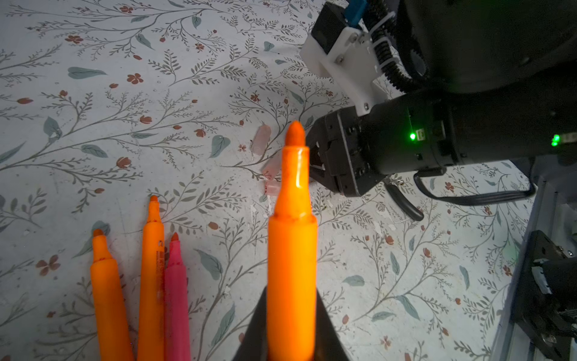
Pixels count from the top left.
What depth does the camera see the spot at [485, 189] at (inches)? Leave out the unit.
14.3
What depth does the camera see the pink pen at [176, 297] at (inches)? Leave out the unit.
5.8
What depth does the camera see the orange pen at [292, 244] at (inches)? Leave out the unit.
2.1
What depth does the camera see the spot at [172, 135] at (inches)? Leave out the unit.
8.6
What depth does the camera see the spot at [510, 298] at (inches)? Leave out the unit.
10.4
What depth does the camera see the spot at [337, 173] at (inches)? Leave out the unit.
6.5
